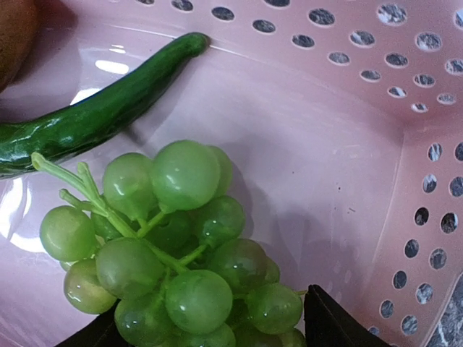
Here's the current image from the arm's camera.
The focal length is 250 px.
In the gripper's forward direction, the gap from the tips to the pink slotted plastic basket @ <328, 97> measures 40 millimetres.
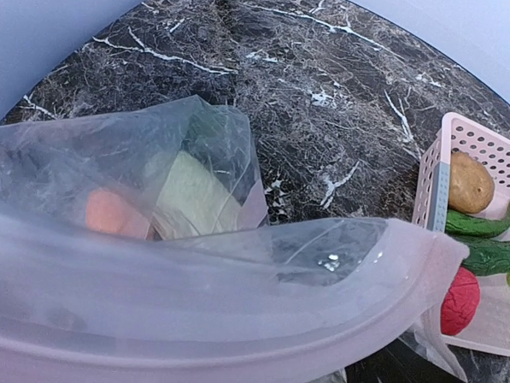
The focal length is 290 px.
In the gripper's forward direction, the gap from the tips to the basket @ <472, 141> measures 166 millimetres.
